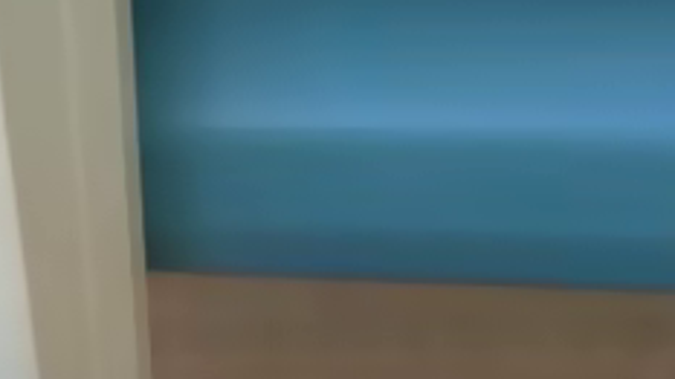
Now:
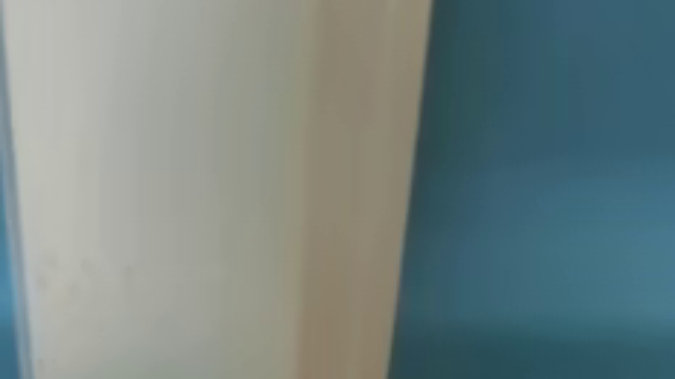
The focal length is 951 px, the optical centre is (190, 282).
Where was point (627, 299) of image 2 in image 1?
[624, 111]
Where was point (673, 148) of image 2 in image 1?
out of view
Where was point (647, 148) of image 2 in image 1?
out of view
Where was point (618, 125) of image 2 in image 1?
out of view
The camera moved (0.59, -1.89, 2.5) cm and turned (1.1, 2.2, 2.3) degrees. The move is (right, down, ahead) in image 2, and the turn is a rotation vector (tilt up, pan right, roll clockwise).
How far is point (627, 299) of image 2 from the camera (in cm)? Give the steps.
Match in image 1: (624, 111)
Lens distortion: small
Corrected for the turn = (624, 111) rotated by (-1.1, -2.2, -2.3) degrees = (573, 116)
Disparity in y = 116 − 299 = -183 px
Pixels from centre = 116 − 282 = -166 px
Depth = (focal length × move down − pixels from centre × move ahead) ÷ disparity = (951 × (-1.89) − (-166) × 2.5) ÷ (-183) = (-1797.39 − (-415)) ÷ (-183) = -1382.39 ÷ (-183) = 7.6 cm
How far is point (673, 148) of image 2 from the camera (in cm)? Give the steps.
Match in image 1: out of view, so can't triangulate
Estimated depth ≈ 7.1 cm
